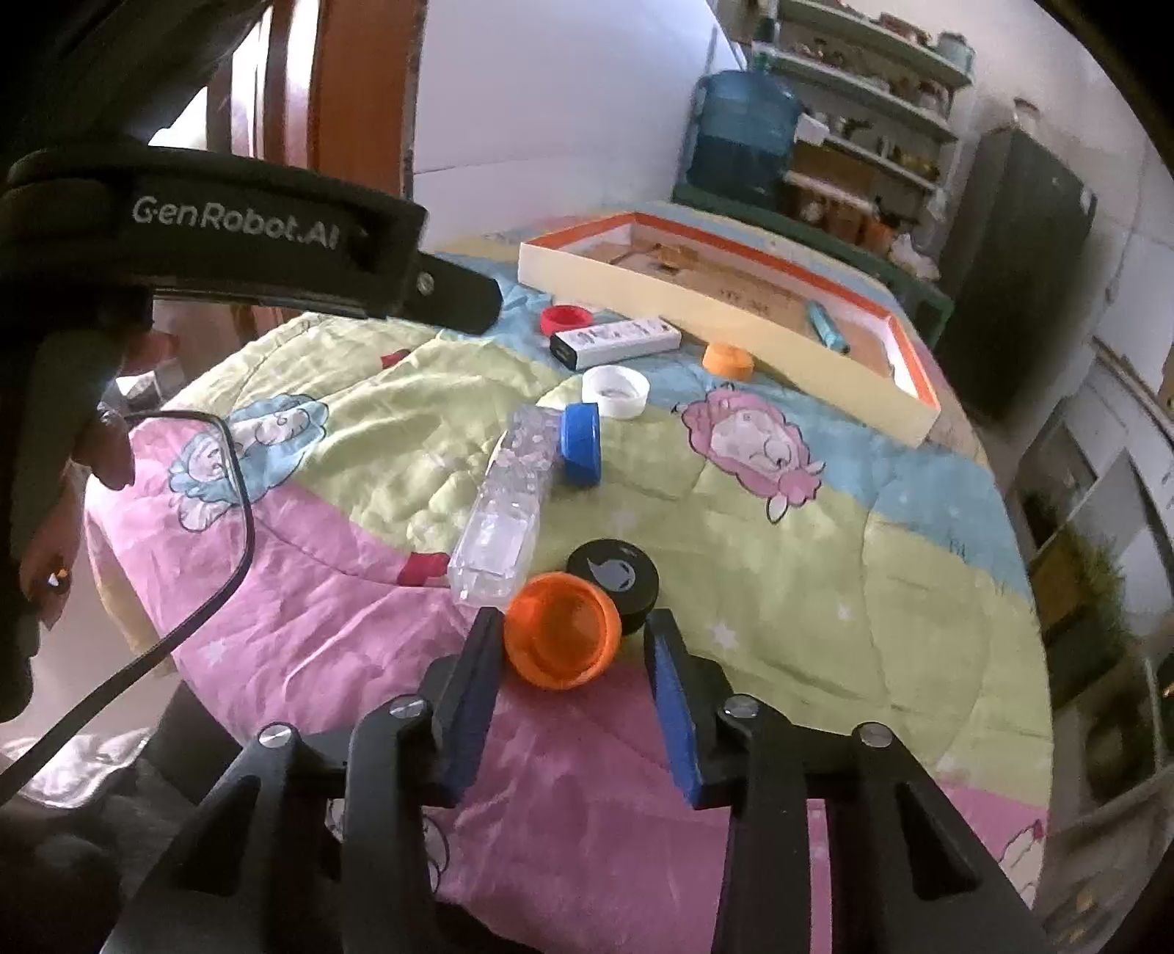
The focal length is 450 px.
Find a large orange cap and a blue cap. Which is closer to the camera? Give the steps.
Large orange cap: at (562, 641), depth ≈ 11.4 cm
Blue cap: at (582, 442), depth ≈ 15.4 cm
Compare the depths: 11.4 < 15.4
Closer to the camera: large orange cap
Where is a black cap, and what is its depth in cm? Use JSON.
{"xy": [615, 574], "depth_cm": 13.3}
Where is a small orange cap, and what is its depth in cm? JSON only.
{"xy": [727, 360], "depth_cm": 23.7}
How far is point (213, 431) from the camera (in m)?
0.164
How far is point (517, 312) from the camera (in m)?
0.258
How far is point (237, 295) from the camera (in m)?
0.049
